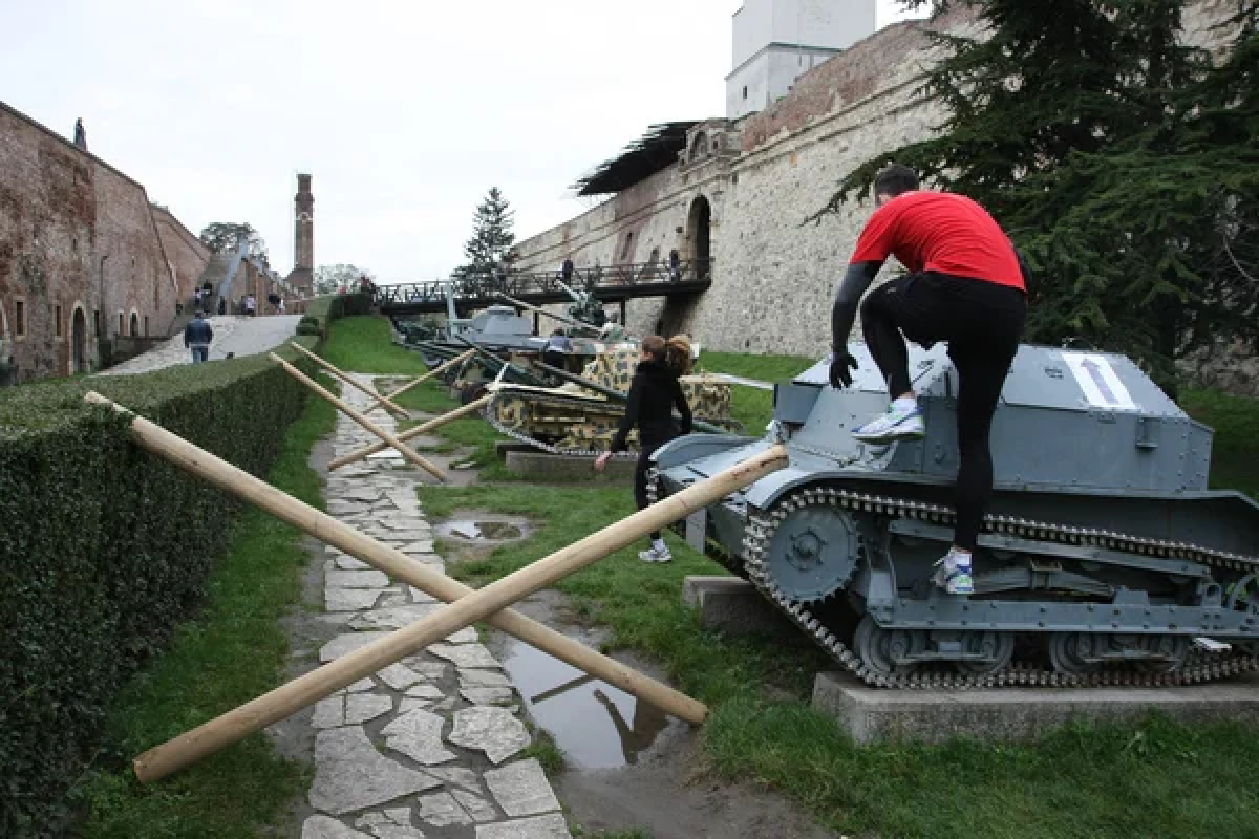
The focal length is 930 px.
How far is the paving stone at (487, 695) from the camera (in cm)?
454.7
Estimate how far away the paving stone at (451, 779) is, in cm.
372.1
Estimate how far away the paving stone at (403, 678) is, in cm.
469.5
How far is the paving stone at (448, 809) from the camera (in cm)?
345.2
